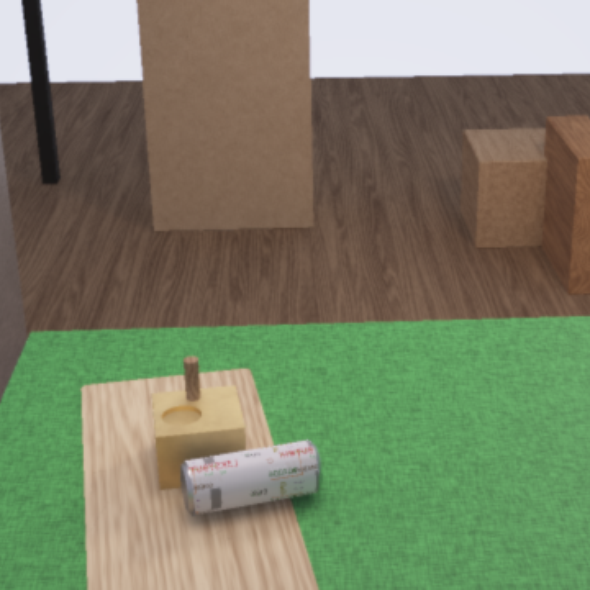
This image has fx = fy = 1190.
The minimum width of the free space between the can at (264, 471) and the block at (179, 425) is 1cm.
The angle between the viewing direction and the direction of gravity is 66°.
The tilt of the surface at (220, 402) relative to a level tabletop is 0°.
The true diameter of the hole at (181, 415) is 4cm.
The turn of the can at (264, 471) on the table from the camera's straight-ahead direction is 75°.
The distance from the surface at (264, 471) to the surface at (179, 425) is 11cm.
